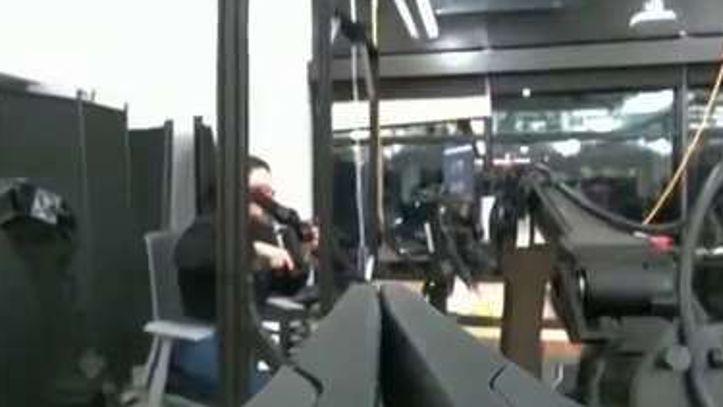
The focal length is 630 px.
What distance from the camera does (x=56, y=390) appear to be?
86.4 cm

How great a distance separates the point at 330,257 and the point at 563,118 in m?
2.887

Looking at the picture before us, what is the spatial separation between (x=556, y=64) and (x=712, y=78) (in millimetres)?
1037

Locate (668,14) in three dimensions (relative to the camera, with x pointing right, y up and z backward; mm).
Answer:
(1923, 1188, -4035)

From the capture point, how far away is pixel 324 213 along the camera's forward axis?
266.0 centimetres

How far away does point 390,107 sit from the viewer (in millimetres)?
4971

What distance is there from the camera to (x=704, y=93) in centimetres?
445.0

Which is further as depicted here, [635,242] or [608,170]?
[608,170]

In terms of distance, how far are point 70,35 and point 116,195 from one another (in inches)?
38.83

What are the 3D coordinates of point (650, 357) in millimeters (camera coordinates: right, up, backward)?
(149, -80, -329)

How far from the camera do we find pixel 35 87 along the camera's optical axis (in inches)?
119.25

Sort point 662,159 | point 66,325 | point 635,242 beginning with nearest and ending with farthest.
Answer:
point 635,242, point 66,325, point 662,159

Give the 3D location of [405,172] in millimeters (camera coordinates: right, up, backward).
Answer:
(338, 240, -4931)

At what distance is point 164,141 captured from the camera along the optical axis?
406.3 cm

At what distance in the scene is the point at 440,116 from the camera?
4.889 m

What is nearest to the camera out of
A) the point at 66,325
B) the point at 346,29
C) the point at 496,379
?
the point at 496,379

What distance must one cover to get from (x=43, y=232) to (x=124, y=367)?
3.175m

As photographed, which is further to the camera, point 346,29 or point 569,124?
point 569,124

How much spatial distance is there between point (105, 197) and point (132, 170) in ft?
1.039

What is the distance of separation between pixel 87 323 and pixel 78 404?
11.6 cm

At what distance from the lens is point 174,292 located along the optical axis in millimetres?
2362

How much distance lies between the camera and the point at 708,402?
0.315 meters

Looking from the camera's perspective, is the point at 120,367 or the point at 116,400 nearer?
the point at 116,400
